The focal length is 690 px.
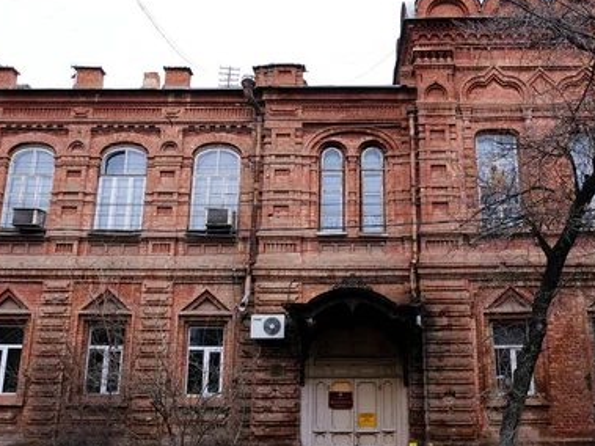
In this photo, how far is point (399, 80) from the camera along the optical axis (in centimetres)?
1665

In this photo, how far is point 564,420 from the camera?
1271cm

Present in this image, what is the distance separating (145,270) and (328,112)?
528 centimetres

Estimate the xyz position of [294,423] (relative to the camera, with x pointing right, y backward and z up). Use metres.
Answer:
(-0.05, -13.41, -3.89)

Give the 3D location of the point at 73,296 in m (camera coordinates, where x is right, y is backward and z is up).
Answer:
(-4.70, -14.84, -1.53)

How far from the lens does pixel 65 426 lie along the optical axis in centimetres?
1390

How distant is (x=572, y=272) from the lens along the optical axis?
1350 centimetres

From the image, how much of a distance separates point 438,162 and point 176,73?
21.6 ft

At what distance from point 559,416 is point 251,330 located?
6.13 m

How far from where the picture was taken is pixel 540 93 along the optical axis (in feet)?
43.5

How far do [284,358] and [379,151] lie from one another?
5.04 meters

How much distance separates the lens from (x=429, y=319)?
43.8ft

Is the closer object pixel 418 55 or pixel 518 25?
pixel 518 25

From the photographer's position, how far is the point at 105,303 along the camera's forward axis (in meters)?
14.5

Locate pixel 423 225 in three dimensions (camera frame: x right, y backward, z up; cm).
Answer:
(258, -1393, -5)

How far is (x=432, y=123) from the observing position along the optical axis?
47.5ft

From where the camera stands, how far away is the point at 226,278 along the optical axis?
574 inches

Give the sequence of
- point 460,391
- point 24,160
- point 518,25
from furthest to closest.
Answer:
1. point 24,160
2. point 460,391
3. point 518,25

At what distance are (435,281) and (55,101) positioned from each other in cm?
952

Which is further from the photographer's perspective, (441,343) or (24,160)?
(24,160)

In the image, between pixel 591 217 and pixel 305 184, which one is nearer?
pixel 591 217

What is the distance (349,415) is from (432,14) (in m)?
8.89

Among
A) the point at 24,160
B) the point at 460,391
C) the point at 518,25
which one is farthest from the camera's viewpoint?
the point at 24,160
